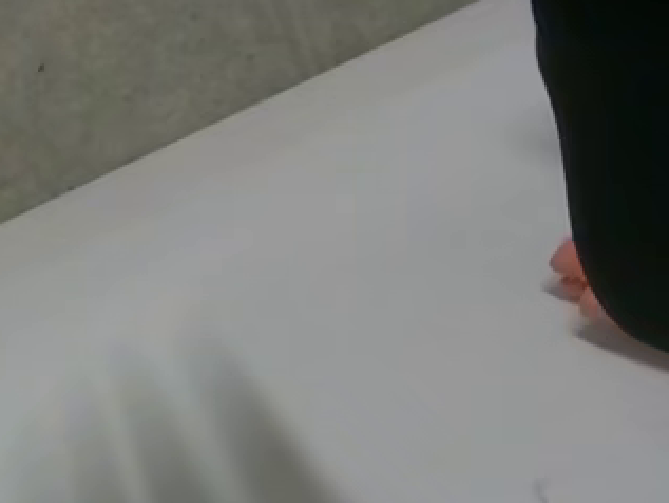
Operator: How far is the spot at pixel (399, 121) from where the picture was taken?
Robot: 21.4 in
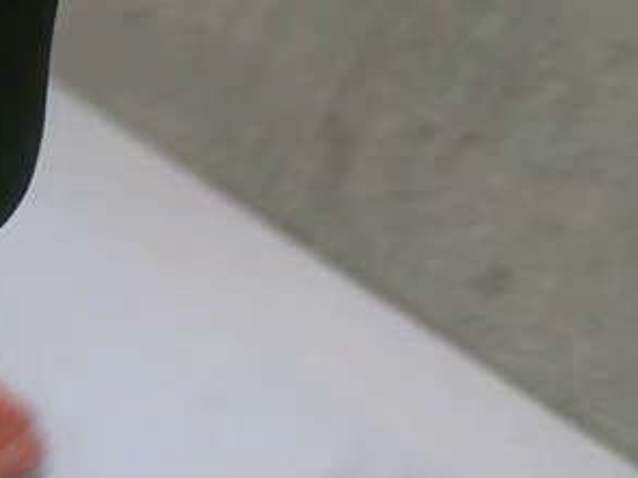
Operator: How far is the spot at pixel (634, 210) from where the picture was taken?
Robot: 25.9 in
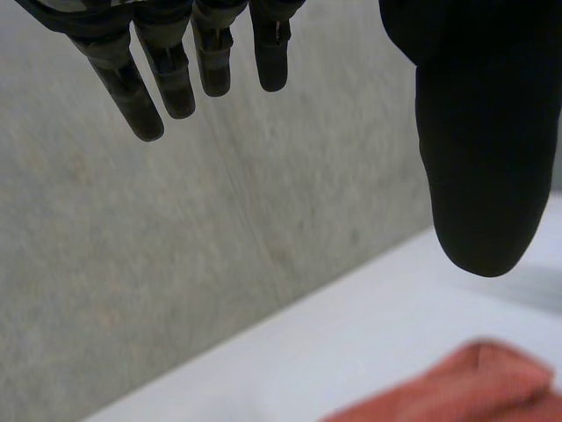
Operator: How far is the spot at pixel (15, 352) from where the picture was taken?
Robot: 22.0 in
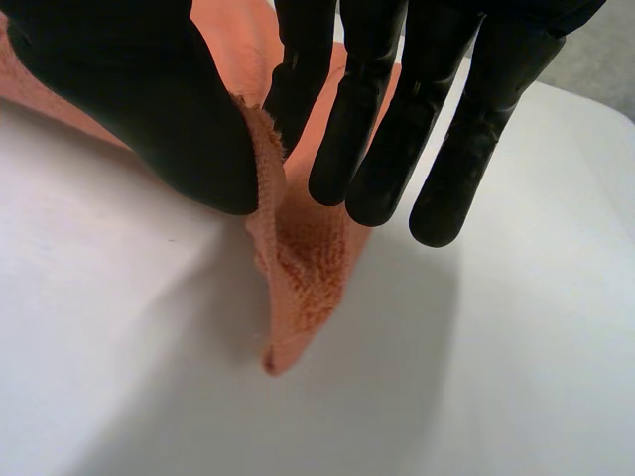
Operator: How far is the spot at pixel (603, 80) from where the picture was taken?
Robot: 22.3 in
